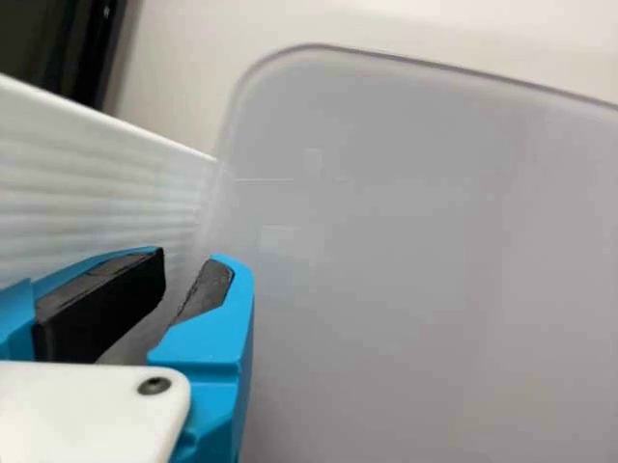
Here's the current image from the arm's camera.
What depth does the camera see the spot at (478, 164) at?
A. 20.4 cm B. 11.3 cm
A

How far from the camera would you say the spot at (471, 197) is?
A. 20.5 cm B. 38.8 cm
A

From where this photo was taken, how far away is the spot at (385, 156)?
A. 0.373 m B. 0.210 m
B

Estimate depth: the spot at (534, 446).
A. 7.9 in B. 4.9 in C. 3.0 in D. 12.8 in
A

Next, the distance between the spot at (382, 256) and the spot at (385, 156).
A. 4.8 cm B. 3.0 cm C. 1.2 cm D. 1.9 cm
A

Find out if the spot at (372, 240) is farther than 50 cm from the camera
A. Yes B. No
B

